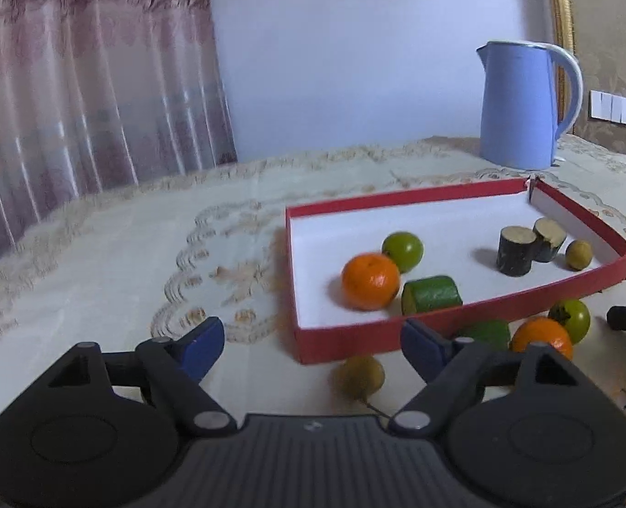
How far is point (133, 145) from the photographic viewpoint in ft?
2.913

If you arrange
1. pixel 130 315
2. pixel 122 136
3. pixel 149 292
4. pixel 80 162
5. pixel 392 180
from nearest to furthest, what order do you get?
pixel 130 315, pixel 149 292, pixel 392 180, pixel 80 162, pixel 122 136

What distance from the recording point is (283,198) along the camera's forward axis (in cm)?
47.8

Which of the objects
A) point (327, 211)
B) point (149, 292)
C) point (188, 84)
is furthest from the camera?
point (188, 84)

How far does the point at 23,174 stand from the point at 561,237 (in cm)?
104.7

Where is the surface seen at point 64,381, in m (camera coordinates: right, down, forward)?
(-0.068, 0.036, 0.071)

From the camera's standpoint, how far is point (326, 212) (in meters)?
0.363

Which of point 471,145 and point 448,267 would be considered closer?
point 448,267

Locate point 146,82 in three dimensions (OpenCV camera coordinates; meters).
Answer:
(-0.537, -0.546, 0.905)

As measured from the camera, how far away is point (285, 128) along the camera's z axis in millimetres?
1265

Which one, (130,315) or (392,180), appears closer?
(130,315)

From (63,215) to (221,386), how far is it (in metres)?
0.579

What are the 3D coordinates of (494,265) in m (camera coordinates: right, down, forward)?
(0.168, 0.012, 0.284)

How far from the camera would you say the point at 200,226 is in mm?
429

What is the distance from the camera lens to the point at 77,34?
64.6 cm

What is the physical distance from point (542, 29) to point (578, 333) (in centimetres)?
113.4

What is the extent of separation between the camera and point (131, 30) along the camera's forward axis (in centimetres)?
76.7

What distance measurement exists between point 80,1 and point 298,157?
0.831 meters

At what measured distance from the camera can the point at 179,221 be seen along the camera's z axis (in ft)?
1.469

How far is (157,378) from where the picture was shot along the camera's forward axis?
0.075 metres

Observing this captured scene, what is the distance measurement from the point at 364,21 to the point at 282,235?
3.277ft

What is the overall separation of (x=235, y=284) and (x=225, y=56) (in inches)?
47.36

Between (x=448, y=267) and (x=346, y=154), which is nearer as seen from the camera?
(x=448, y=267)
